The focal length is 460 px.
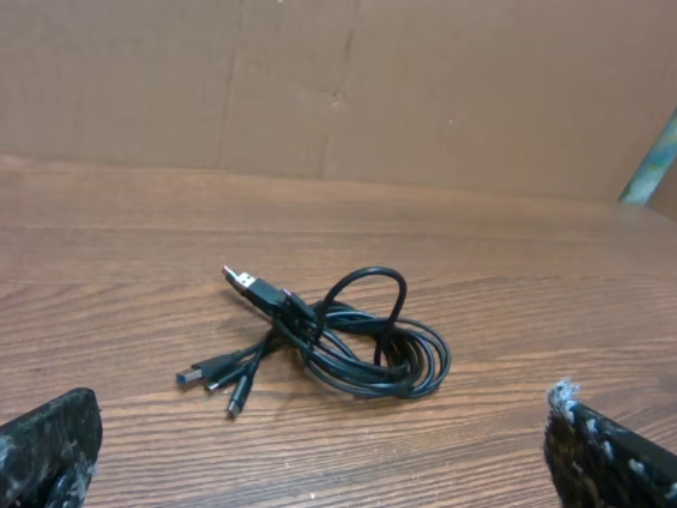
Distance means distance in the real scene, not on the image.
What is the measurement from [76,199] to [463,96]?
53.8 cm

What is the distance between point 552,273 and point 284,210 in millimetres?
346

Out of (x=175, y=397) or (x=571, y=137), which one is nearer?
(x=175, y=397)

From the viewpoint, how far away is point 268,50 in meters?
0.553

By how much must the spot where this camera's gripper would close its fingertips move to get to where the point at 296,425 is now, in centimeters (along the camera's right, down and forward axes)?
(-2.4, 7.6, 19.9)

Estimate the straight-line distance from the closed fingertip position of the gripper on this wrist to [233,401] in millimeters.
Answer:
214

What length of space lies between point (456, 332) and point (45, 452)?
0.383 m

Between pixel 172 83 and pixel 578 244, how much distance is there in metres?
0.604

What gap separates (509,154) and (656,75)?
11.88 inches

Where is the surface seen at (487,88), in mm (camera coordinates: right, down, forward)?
(224, -251, 695)

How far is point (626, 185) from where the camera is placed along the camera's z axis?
3.089 ft

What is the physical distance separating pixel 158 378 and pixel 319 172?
0.429 meters

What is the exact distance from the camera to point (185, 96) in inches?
21.46

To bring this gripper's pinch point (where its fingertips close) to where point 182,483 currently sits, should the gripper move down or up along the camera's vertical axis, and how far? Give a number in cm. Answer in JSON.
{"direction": "down", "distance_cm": 9.0}

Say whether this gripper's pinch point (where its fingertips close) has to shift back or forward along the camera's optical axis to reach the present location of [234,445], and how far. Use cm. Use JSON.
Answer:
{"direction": "forward", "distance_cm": 17.6}

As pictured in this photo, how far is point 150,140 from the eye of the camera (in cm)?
55.6

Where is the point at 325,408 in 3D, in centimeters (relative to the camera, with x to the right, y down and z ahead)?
(-0.9, 10.5, 31.2)

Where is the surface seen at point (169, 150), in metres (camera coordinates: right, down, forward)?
(-0.212, -0.130, 0.572)

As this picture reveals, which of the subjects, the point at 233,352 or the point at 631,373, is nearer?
the point at 233,352

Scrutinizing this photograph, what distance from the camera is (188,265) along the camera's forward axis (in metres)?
0.411

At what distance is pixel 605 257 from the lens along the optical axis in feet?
2.193

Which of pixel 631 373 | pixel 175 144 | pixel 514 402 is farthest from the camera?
pixel 175 144

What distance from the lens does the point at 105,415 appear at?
10.47 inches

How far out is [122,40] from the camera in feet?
1.608

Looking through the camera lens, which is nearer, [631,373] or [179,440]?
[179,440]

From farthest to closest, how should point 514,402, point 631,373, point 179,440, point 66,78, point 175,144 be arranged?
point 175,144 → point 66,78 → point 631,373 → point 514,402 → point 179,440

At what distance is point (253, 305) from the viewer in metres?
0.385
